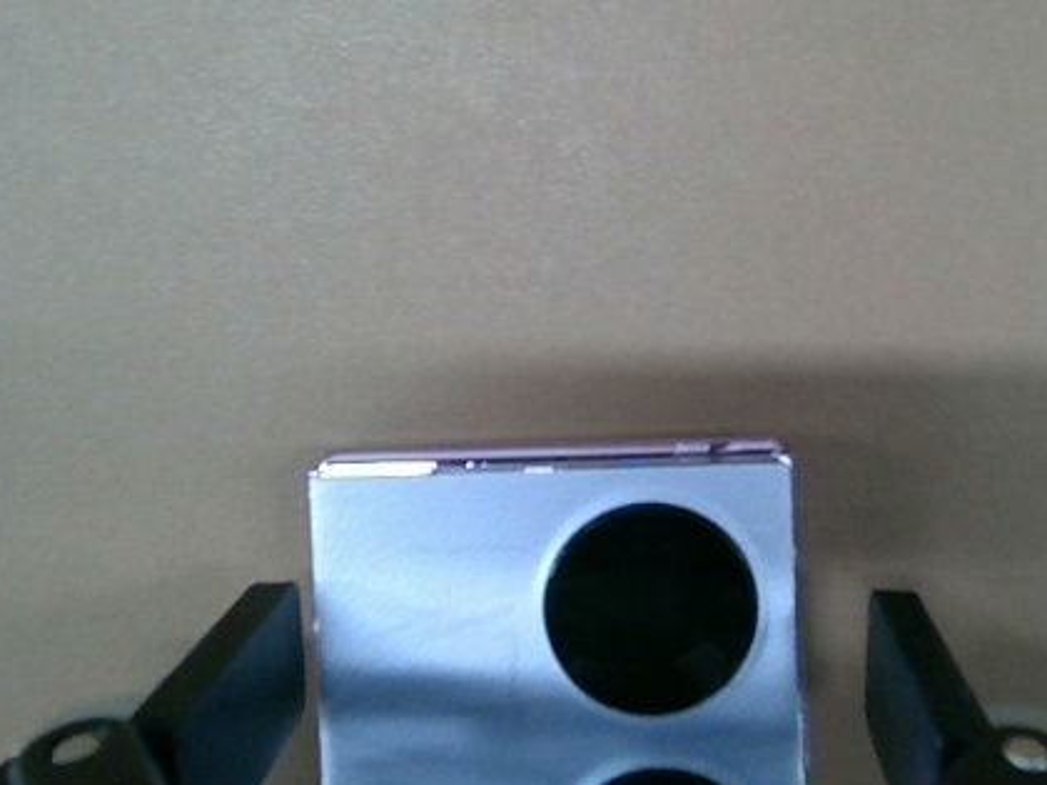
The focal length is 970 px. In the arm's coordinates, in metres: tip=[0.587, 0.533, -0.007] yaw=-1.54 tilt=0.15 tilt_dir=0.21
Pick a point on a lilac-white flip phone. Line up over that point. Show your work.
Lilac-white flip phone: pixel (552, 659)
Spot straight below the gripper: (593, 614)
Offset right in the picture ~ -0.004 m
Offset up in the picture ~ 0.003 m
Picture right, in the arm's axes = (cos(yaw), sin(yaw)) = (cos(-1.54), sin(-1.54)) = (0.031, -1.000)
Picture up, in the arm's axes = (-sin(yaw), cos(yaw)) = (1.000, 0.031)
Move = offset right * picture right + offset up * picture up = -0.004 * (0.031, -1.000) + 0.003 * (1.000, 0.031) = (0.003, 0.004) m
New position = tip + move = (0.587, 0.533) + (0.003, 0.004) = (0.590, 0.537) m
Length of the move = sqrt(0.003**2 + 0.004**2) = 0.005 m
Lined up before the move (within 0.02 m)? 0.005 < 0.02, so yes
